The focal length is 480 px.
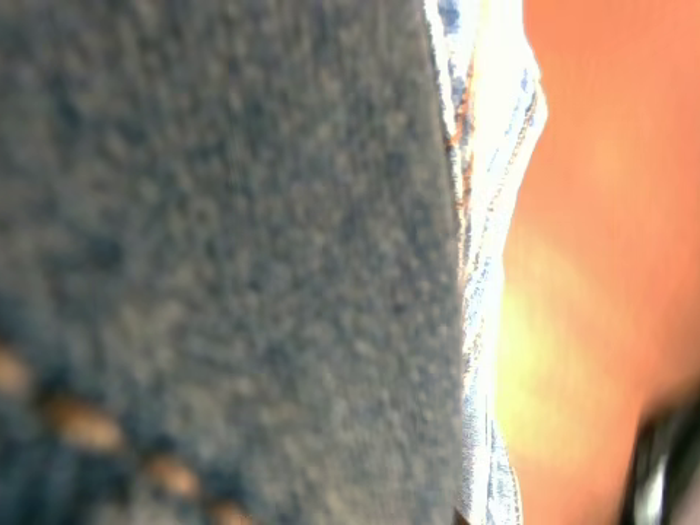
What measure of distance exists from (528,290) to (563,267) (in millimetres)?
38

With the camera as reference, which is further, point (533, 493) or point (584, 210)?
point (533, 493)

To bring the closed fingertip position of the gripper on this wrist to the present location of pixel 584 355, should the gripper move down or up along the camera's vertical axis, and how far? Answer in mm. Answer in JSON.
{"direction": "down", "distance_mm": 43}

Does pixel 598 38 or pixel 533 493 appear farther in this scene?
pixel 533 493

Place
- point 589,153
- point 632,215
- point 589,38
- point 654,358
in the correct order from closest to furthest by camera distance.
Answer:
point 589,38
point 589,153
point 632,215
point 654,358

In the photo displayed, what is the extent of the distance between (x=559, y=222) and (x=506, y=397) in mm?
133

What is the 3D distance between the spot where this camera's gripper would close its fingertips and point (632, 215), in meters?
0.38

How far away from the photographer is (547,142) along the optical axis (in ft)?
1.02

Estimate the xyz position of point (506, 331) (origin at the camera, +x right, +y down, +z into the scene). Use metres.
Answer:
(0.109, 0.049, 0.337)

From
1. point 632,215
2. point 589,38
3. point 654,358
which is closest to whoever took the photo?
point 589,38

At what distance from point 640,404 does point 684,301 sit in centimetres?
11.0

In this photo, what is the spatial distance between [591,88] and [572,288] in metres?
0.14

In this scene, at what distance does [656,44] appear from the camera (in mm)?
349

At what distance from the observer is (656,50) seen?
351 millimetres

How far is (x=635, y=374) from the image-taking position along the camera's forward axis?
46.0 centimetres

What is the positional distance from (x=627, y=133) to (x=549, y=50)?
4.36 inches

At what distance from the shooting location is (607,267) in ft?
1.27

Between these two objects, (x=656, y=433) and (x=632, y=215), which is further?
(x=656, y=433)

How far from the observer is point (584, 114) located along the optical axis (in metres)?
0.33

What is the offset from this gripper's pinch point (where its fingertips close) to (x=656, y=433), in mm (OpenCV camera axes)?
(326, 145, 412)

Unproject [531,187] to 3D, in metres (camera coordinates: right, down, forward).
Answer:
(0.118, -0.049, 0.314)

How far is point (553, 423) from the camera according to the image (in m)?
0.40

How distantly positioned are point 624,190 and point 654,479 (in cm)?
33.3

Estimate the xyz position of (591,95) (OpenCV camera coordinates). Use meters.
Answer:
(0.161, -0.112, 0.325)

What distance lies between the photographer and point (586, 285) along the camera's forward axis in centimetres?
37.7

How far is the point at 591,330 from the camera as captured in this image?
0.40m
